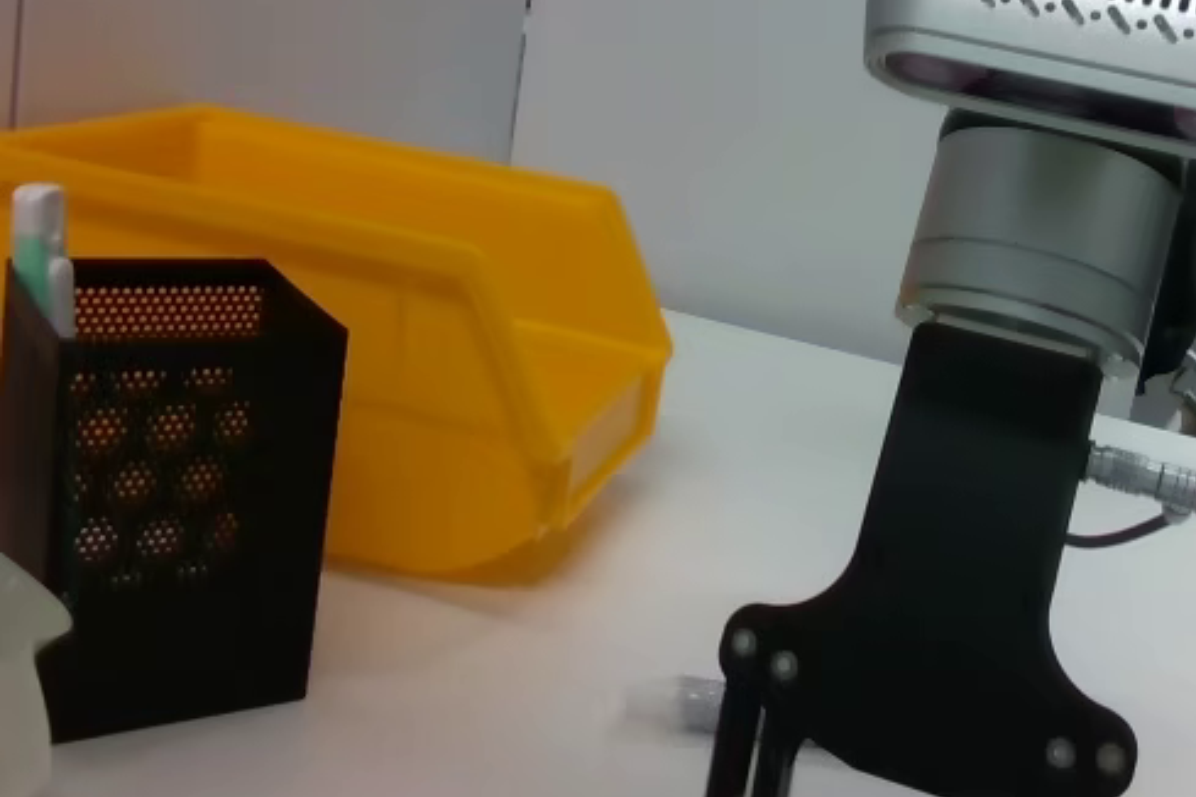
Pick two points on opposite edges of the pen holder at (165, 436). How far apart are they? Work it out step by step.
Real size ≈ 12.9 cm
Opposite edges: (173, 260), (173, 719)
Apparent size = 719 - 260 = 459 px
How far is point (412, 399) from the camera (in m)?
0.484
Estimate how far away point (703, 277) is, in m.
0.916
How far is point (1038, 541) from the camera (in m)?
0.309
